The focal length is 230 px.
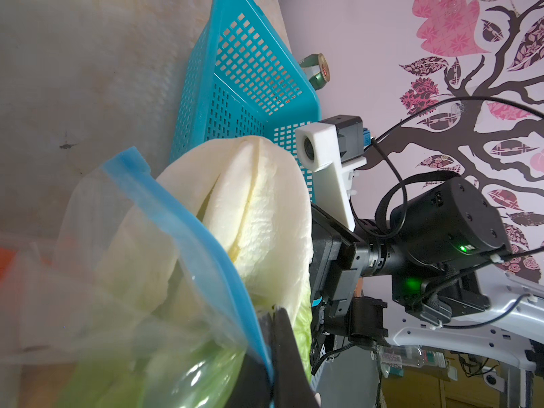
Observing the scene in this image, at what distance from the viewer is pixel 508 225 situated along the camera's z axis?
1.861 feet

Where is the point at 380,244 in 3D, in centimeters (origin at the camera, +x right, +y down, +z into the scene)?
(10.5, 3.6, 22.3)

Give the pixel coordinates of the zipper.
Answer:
(193, 226)

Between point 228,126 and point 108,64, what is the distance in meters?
0.171

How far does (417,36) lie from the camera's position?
1.714 feet

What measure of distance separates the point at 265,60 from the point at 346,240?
0.296 meters

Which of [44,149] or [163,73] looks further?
[163,73]

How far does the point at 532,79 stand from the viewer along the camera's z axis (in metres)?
0.462

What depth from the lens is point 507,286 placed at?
0.255 metres

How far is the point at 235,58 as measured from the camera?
337 millimetres

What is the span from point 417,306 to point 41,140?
375 millimetres

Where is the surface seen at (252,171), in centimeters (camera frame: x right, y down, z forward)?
(-0.9, -1.5, 10.8)

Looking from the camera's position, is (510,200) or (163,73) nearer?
(163,73)

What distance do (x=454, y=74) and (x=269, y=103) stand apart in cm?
44.5

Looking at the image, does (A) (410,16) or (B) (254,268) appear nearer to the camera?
(B) (254,268)

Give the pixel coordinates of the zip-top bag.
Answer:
(98, 300)

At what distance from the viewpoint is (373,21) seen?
55.2cm

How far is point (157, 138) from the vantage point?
269 mm

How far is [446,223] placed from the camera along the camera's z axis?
0.178 metres
